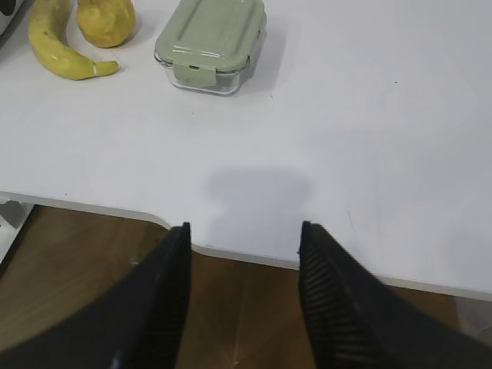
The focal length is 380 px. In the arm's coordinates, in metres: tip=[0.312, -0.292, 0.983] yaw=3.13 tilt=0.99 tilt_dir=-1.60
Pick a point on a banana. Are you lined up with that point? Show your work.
Banana: at (58, 46)
Spot straight below the gripper: (234, 342)
Gap right in the image ≈ -0.195 m
Gap up in the image ≈ 0.303 m
Image right, in the arm's axes = (cos(yaw), sin(yaw)) = (cos(3.13), sin(3.13)) = (-1.000, 0.012)
Image up, in the arm's axes = (-sin(yaw), cos(yaw)) = (-0.012, -1.000)
Move = gap right × image right + gap up × image up = -0.195 × (-1.000, 0.012) + 0.303 × (-0.012, -1.000) = (0.191, -0.305) m
Target = tip + move = (0.312, -0.292) + (0.191, -0.305) = (0.503, -0.597) m
Distance to move = √(0.191² + (-0.305)²) = 0.360 m
Lined up (within 0.02 m)? 0.360 ≥ 0.02, so no
